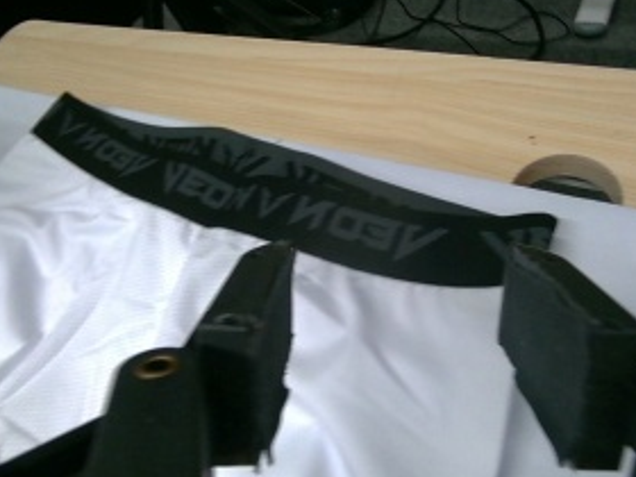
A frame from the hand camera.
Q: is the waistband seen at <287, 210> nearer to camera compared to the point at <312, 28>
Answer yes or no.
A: yes
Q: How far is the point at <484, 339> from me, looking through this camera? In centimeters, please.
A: Roughly 18.6 cm.
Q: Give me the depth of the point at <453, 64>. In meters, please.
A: It's 0.294 m away.
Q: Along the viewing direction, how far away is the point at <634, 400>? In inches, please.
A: I'd say 2.7 in.
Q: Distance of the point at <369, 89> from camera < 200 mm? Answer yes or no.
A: no
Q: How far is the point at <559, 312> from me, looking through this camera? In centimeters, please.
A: Depth: 7.5 cm.
